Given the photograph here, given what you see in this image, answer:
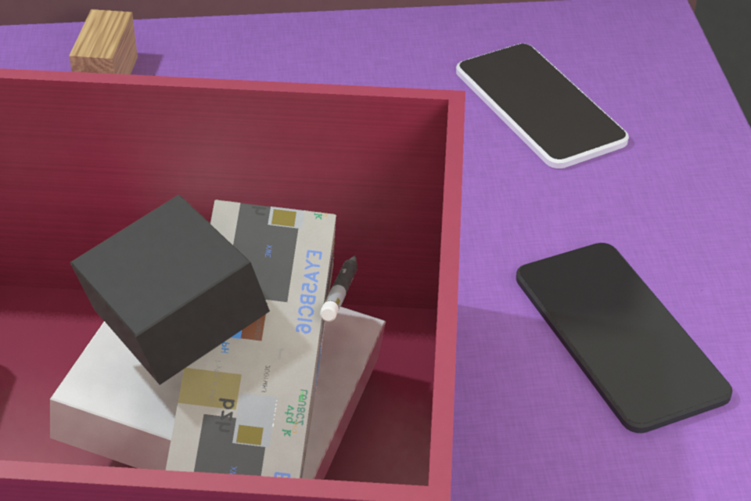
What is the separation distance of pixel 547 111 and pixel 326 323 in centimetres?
32.1

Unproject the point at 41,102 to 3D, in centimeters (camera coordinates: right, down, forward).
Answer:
(-19.6, -8.7, 83.1)

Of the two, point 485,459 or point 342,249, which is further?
point 342,249

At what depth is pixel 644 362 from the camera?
87.9 cm

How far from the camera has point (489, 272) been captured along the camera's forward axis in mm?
952

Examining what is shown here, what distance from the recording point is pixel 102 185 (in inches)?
34.26

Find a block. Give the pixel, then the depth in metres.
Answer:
(106,44), 1.078 metres

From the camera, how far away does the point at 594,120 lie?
1067 millimetres

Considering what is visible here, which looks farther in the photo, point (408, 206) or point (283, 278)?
point (408, 206)

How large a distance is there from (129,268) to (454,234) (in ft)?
0.557

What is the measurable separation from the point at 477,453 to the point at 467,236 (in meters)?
0.195

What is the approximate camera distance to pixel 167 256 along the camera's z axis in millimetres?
737

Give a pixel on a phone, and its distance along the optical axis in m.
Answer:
[623, 337], 0.896 m

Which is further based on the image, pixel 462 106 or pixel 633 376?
pixel 633 376

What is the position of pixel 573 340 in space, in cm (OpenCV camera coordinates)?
(12.5, 5.7, 89.3)

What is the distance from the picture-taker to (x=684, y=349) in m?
0.888

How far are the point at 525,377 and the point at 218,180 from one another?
22.5 centimetres

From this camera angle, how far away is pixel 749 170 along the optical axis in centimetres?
103.8

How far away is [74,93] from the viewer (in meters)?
0.825
